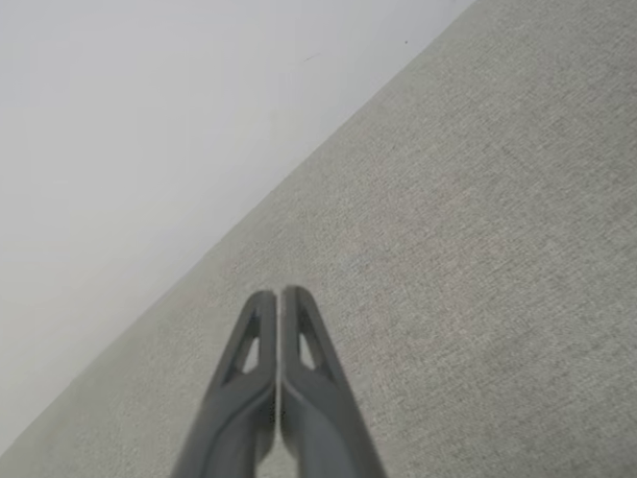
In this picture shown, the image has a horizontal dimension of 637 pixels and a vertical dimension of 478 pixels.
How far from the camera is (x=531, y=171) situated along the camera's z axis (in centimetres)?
23.5

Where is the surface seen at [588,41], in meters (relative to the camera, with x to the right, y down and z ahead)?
(0.132, -0.097, 0.257)

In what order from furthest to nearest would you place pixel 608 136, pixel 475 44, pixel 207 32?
pixel 207 32 > pixel 475 44 > pixel 608 136

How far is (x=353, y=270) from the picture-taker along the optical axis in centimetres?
27.9

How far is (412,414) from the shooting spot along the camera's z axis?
0.209m

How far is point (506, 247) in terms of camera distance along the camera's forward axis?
0.724 feet

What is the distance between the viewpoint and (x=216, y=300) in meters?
0.380

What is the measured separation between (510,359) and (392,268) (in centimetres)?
7.9

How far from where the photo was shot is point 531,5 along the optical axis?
1.033ft

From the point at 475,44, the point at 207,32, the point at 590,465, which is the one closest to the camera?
the point at 590,465

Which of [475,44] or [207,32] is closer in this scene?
[475,44]

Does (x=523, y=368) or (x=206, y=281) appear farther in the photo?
(x=206, y=281)

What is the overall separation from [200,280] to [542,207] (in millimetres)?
285

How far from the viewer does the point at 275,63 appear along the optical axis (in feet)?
1.554

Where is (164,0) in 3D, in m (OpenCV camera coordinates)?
(-0.133, -0.206, 0.425)

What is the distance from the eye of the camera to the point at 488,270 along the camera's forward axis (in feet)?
0.724

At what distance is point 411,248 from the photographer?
0.848 ft

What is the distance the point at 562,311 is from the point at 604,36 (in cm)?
14.7

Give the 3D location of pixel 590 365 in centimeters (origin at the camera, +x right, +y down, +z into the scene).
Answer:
(8.8, 4.1, 17.6)

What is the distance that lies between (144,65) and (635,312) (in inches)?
16.48

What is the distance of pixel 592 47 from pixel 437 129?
8.6 cm

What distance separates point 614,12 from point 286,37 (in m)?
0.282
